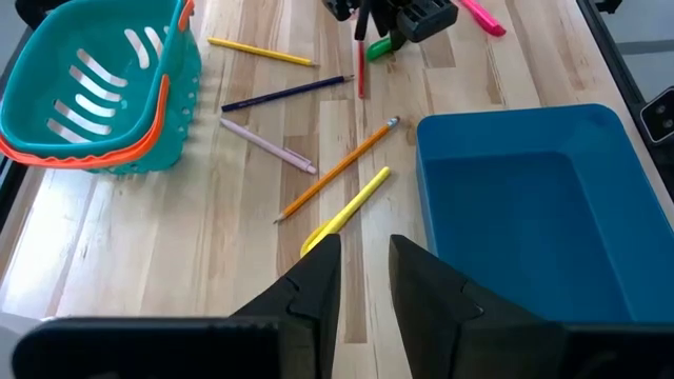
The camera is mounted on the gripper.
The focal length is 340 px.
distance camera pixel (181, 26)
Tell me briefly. 14.4 inches from the camera.
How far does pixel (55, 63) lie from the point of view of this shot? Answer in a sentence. It's about 15.1 inches away.
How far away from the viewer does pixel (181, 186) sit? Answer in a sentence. Pixel (181, 186) sits about 15.2 inches away.
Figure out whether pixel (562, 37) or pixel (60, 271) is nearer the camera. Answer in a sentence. It looks like pixel (60, 271) is nearer.
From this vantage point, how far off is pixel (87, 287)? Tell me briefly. Approximately 13.5 inches.
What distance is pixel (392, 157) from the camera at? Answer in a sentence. It's 15.1 inches away.
